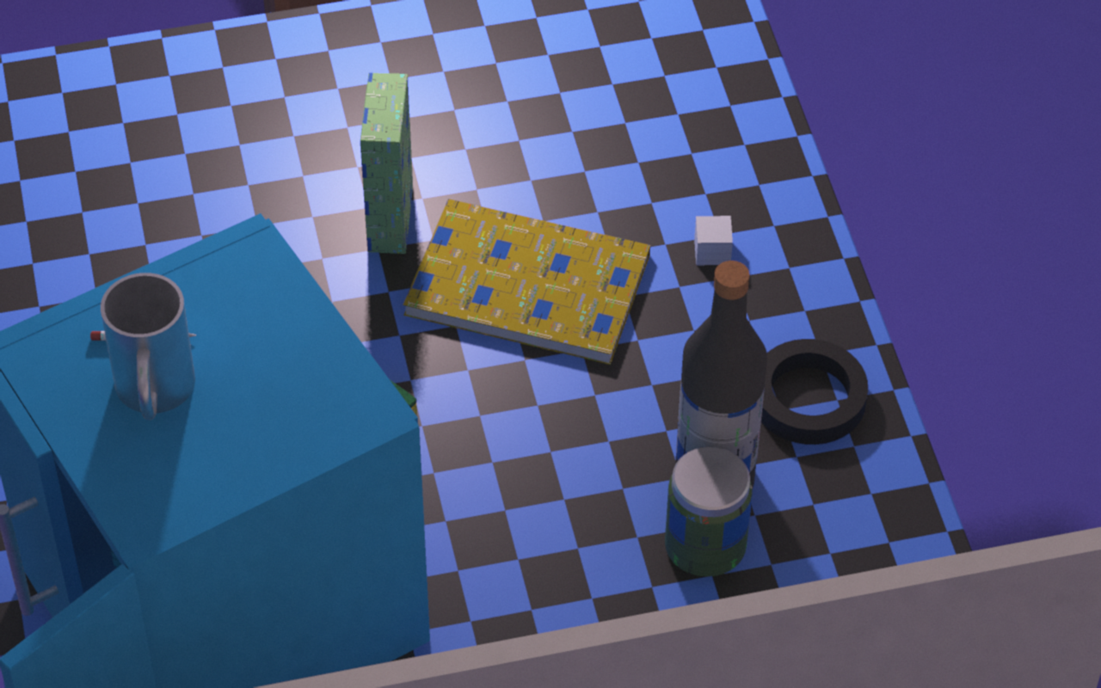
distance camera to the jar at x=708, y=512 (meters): 2.57
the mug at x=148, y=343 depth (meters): 2.29
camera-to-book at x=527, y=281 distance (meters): 2.85
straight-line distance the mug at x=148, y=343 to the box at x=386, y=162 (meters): 0.55
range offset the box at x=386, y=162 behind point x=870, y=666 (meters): 0.49
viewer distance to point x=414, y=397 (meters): 2.75
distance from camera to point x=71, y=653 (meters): 2.26
